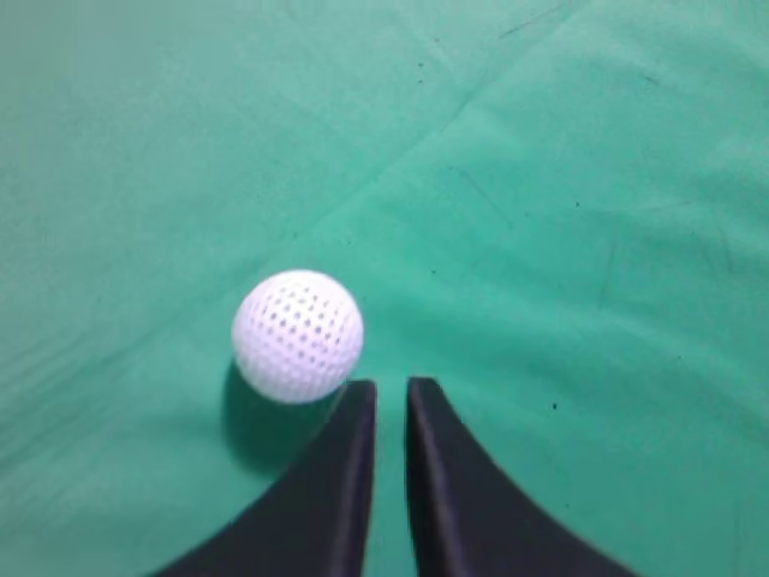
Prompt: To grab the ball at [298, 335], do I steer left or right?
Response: Left.

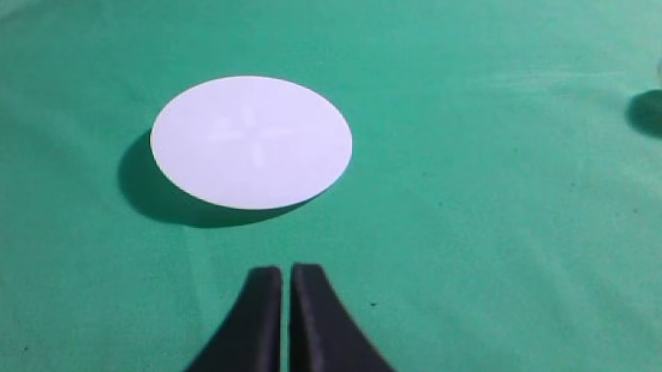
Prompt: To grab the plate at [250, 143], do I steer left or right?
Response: Left.

